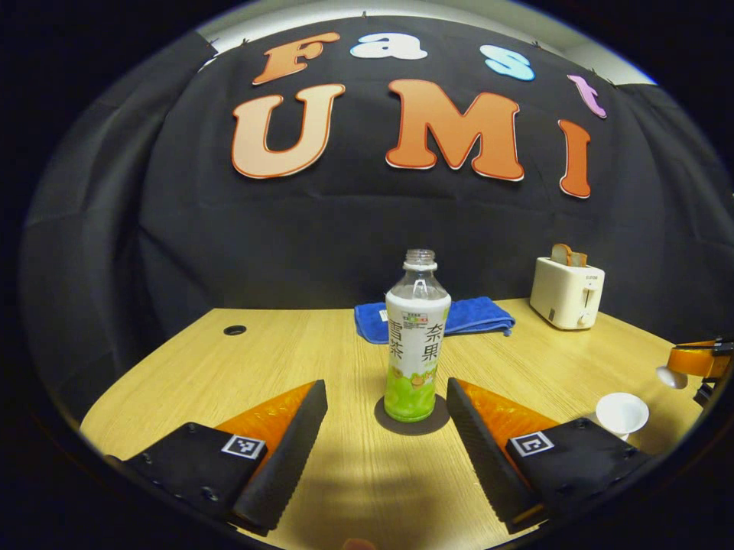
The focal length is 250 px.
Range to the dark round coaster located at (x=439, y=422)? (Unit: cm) Approx. 10.3 cm.
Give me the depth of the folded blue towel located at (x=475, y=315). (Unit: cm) Approx. 23.0 cm.
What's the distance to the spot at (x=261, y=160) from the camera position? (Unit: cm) Approx. 23.4 cm.
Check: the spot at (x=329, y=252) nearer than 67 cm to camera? Yes.
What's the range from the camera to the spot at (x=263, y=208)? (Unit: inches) Approx. 9.9 in.
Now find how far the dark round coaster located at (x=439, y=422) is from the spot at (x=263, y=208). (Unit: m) Approx. 0.276 m.
